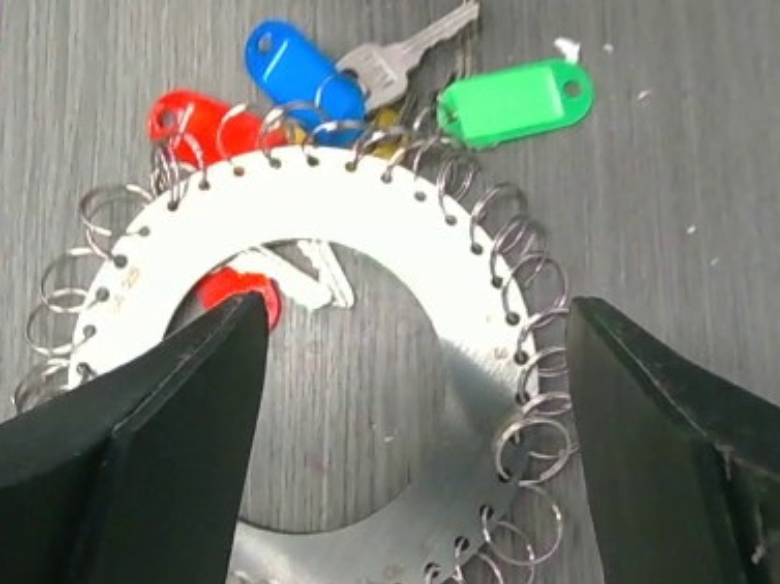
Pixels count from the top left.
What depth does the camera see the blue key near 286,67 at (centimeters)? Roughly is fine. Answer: 25 centimeters
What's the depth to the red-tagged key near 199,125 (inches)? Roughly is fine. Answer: 10 inches
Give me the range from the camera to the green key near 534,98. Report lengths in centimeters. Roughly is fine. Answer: 25 centimeters
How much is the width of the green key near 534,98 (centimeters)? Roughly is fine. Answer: 2 centimeters
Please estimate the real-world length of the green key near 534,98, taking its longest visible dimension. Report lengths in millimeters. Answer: 49 millimeters
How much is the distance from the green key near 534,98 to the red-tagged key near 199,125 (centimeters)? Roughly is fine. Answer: 11 centimeters
